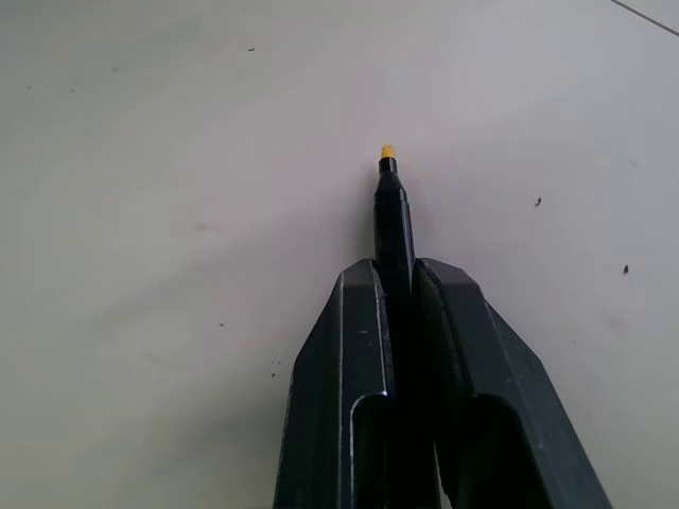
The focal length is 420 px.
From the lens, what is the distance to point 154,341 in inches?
4.01

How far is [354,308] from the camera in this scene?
7.0cm

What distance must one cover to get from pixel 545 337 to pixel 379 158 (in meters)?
0.067

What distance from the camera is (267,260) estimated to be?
11.3 centimetres

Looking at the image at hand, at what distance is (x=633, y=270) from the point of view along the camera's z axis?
105 millimetres

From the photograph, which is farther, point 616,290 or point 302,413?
point 616,290

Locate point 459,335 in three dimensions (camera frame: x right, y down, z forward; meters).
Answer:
(0.020, 0.013, 0.065)

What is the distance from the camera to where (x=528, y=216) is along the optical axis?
0.375 ft

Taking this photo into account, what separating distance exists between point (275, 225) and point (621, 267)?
0.091 metres

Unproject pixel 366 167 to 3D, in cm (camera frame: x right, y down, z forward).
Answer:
(1.0, -2.6, 12.6)

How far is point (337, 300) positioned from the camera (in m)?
0.074

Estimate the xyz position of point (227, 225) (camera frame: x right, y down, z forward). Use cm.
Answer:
(-3.0, -0.8, 11.9)

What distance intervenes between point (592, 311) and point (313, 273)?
0.068m

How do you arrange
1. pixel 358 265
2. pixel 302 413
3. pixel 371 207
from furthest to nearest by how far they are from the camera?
pixel 371 207 > pixel 358 265 > pixel 302 413

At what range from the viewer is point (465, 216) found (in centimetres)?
11.4

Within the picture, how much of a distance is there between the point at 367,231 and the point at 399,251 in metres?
0.019

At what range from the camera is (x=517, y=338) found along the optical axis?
6.6 cm

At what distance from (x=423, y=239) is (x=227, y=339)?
5.6 cm

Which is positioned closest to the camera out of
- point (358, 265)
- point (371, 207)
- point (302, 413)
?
point (302, 413)

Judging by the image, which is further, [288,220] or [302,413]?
[288,220]

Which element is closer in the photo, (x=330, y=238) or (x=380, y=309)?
(x=380, y=309)

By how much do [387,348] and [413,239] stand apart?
0.170 ft

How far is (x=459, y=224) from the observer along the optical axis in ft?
0.370
